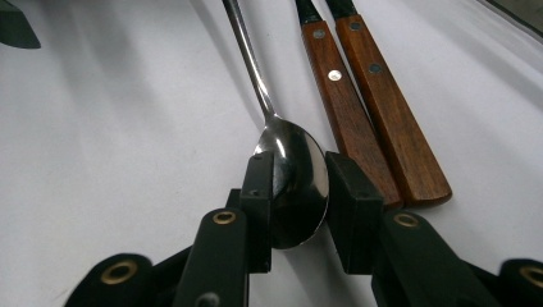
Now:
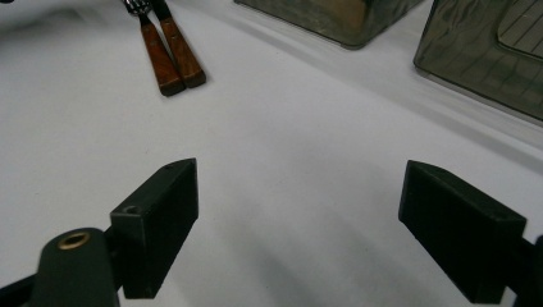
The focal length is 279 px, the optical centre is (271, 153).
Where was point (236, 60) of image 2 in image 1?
[498, 159]
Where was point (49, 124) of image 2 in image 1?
[156, 211]
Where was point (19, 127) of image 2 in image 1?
[111, 198]
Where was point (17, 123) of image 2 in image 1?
[107, 187]
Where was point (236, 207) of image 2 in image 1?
out of view
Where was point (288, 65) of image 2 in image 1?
out of view
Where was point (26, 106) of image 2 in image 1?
[118, 151]
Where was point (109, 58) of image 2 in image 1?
[244, 75]
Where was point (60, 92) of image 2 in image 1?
[169, 135]
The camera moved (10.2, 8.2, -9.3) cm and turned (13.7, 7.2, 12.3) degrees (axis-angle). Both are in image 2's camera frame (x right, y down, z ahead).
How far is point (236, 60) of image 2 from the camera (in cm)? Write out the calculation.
In image 1: (498, 159)
Lens distortion: small
With the camera's turn undone = (498, 159) rotated by (-13.7, -7.2, -12.3) degrees = (451, 181)
Shift in x = 451 - 236 = 215 px
Pixels from centre = 451 - 271 = 180 px
Depth = (focal length * move right - pixels from centre * move ahead) / shift = (279 * 10.2 - 180 * (-9.3)) / 215 = (2845.8 - (-1674)) / 215 = 4519.8 / 215 = 21.0 cm
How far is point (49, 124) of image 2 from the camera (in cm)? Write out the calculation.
In image 1: (156, 211)
Lens distortion: small
With the camera's turn undone = (156, 211) rotated by (-13.7, -7.2, -12.3) degrees = (124, 324)
Shift in y = 324 - 124 = 200 px
Pixels from centre = 324 - 153 = 171 px
Depth = (focal length * move down - pixels from centre * move ahead) / shift = (279 * 8.2 - 171 * (-9.3)) / 200 = (2287.8 - (-1590.3)) / 200 = 3878.1 / 200 = 19.4 cm
